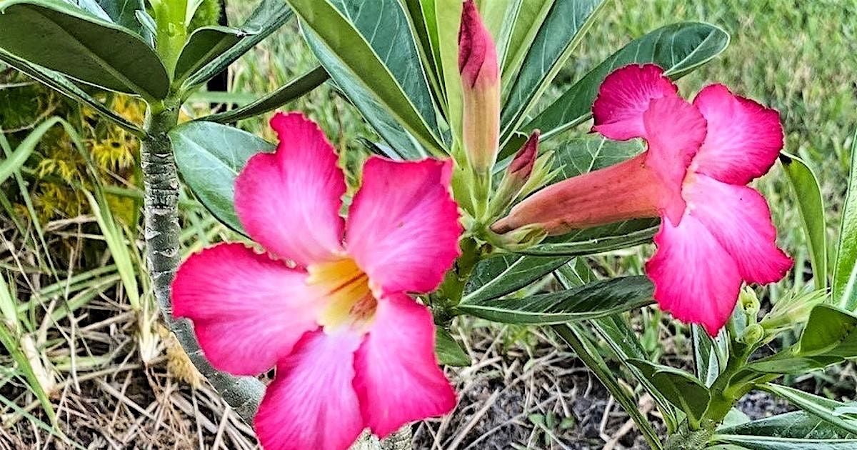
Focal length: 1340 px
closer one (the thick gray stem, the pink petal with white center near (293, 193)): the pink petal with white center
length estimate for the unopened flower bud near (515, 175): 2 centimeters
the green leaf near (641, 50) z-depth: 40 centimeters
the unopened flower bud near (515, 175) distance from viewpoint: 32 centimeters
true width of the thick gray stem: 1 centimeter
